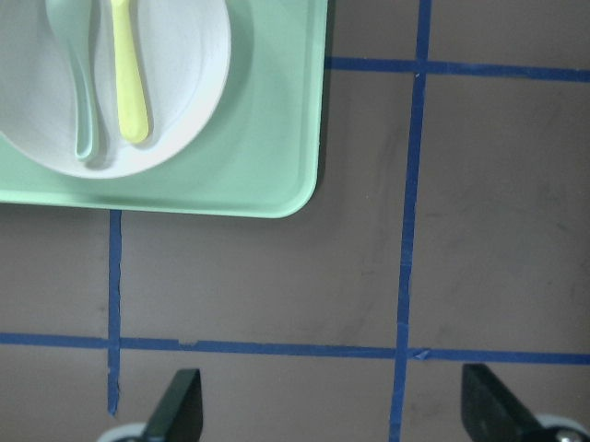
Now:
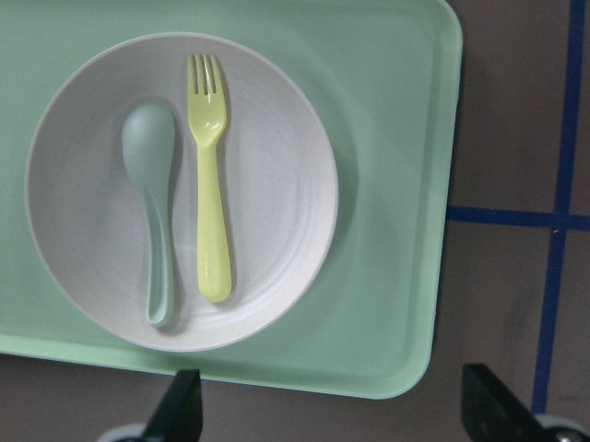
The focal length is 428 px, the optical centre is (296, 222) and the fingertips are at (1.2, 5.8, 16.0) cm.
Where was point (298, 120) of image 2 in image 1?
out of view
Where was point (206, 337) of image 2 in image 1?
[127, 170]
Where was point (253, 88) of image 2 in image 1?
out of view
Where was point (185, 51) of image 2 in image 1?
out of view
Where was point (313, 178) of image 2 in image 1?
[214, 32]
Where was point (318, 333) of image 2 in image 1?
[226, 170]
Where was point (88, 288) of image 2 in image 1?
[23, 133]
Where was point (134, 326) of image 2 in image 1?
[64, 163]
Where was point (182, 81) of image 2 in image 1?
out of view
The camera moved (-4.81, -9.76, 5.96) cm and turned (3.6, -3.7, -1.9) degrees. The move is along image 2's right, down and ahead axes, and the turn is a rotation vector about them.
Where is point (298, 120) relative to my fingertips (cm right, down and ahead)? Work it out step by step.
Match in image 1: out of view, so can't triangulate
Depth ≈ 27.0 cm
Right of the camera = (x − centre x) × depth / focal length = (298 − 296) × 27.0 / 428 = 0.1 cm
Down from the camera = (y − centre y) × depth / focal length = (120 − 222) × 27.0 / 428 = -6.4 cm
Offset = (right, down, depth) − fingertips = (0.1, -6.4, 27.0) − (1.2, 5.8, 16.0) = (-1.1, -12.2, 11.0) cm
Would the fingertips close on that exact spot? no
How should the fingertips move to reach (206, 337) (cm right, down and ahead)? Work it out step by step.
Match in image 1: (127, 170)
Lens distortion: small
Without the rotation = (127, 170) rotated by (-3.6, 3.7, 1.9) degrees = (160, 193)
Disparity in y = 193 − 337 = -144 px
Pixels from centre = 193 − 222 = -29 px
Depth = (focal length × move down − pixels from centre × move ahead) / disparity = (428 × (-9.76) − (-29) × 5.96) / (-144) = (-4177.28 − (-172.84)) / (-144) = -4004.44 / (-144) = 27.8 cm
Right of the camera = (x − centre x) × depth / focal length = (206 − 296) × 27.8 / 428 = -5.8 cm
Down from the camera = (y − centre y) × depth / focal length = (337 − 222) × 27.8 / 428 = 7.5 cm
Offset = (right, down, depth) − fingertips = (-5.8, 7.5, 27.8) − (1.2, 5.8, 16.0) = (-7.0, 1.7, 11.8) cm
Would the fingertips close on that exact spot? no
